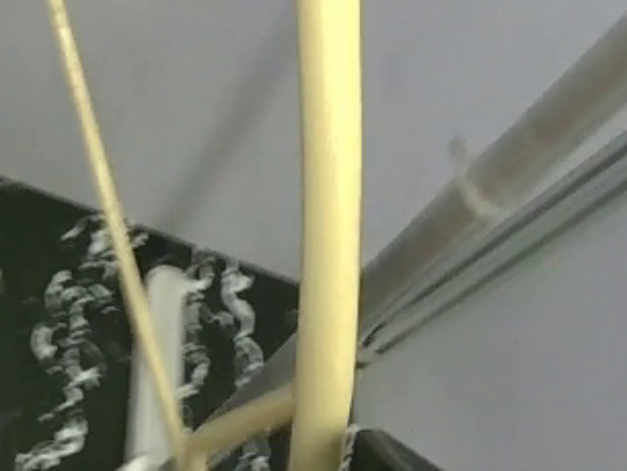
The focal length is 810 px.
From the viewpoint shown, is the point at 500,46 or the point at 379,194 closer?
the point at 500,46

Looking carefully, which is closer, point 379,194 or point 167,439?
point 167,439

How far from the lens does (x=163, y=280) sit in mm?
638

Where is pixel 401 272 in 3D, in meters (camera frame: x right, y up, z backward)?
(0.034, -0.015, -0.328)

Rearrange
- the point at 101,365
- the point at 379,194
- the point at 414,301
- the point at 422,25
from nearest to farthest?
the point at 422,25, the point at 101,365, the point at 379,194, the point at 414,301

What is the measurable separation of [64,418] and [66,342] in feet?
0.201

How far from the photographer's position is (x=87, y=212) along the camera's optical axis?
65.5 centimetres

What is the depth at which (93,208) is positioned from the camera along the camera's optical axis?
66.1cm

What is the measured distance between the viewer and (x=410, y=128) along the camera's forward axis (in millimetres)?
610

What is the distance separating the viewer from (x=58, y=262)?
24.10 inches

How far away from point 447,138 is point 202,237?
0.715 feet

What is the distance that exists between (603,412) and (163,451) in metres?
0.302

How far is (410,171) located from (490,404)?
0.195 metres

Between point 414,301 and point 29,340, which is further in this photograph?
point 414,301

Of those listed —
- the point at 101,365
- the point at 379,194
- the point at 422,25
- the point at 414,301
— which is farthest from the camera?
the point at 414,301

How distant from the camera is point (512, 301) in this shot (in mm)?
677

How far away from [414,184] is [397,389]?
207 millimetres

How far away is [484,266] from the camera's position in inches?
27.59

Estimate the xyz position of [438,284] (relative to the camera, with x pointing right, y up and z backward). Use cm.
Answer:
(10.8, -4.5, -73.4)

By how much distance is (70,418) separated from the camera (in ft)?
1.785

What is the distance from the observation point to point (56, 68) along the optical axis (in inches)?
21.68

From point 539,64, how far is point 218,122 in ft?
0.712

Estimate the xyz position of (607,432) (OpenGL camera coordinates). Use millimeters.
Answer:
(196, -134, -561)
